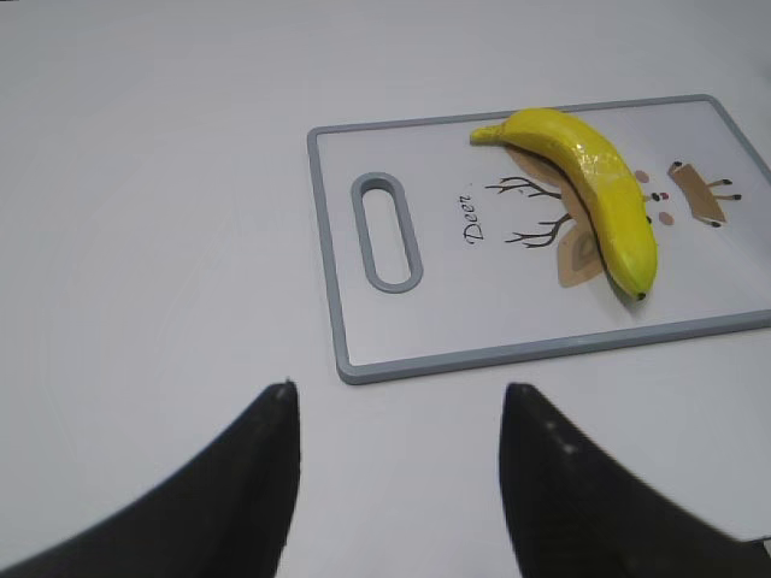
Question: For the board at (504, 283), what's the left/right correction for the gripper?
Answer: About 3 inches right, I think.

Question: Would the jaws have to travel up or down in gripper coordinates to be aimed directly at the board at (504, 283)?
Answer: It's down.

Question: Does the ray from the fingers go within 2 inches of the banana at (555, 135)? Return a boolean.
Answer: false

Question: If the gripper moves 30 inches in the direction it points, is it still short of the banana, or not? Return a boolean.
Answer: false

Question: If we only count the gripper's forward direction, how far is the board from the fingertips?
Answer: Still 11 inches.

